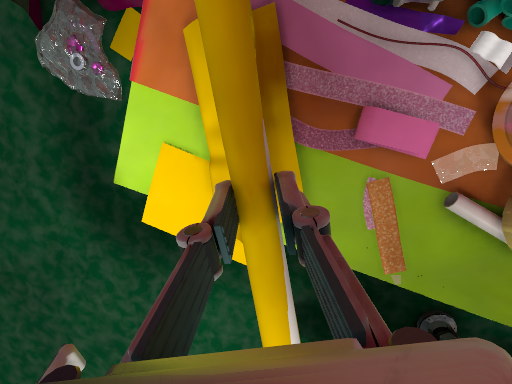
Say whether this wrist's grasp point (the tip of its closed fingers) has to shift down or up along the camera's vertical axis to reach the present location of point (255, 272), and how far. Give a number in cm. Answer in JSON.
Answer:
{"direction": "down", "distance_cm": 4.5}

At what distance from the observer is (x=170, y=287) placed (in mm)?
98

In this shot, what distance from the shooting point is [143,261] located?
87.8cm

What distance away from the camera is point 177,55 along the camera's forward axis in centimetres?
29.0

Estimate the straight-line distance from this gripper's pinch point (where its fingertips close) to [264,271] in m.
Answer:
0.04

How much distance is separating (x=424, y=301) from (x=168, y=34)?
0.88 metres

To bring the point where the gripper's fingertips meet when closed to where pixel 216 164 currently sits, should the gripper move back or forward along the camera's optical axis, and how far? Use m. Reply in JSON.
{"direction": "forward", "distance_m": 0.120}

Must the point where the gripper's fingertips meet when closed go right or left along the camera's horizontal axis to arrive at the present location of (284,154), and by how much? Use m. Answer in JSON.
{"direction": "right", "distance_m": 0.029}

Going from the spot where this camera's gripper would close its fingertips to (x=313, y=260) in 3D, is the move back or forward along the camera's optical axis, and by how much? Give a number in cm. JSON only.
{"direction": "back", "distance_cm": 7.2}

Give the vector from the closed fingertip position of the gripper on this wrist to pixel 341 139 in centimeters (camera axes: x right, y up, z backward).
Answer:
(8.7, 6.2, -11.3)

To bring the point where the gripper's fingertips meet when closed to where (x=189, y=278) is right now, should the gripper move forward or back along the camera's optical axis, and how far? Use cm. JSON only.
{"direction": "back", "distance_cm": 6.7}

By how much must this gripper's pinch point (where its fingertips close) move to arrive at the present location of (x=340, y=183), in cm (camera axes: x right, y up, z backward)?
(9.0, 1.7, -12.6)

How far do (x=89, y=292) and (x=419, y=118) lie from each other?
107.1cm

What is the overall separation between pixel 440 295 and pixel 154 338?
1.111 feet

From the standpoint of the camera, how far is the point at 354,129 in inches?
11.05

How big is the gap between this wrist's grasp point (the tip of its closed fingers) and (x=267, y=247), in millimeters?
29

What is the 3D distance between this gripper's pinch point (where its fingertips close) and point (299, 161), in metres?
0.14

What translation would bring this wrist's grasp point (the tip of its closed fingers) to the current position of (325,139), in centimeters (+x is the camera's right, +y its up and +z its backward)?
(7.1, 6.2, -11.5)

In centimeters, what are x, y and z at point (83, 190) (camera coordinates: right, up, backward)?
(-52.8, 0.5, -84.7)

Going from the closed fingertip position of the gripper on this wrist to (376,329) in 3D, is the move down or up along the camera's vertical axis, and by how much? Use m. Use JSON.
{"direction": "down", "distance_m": 0.030}
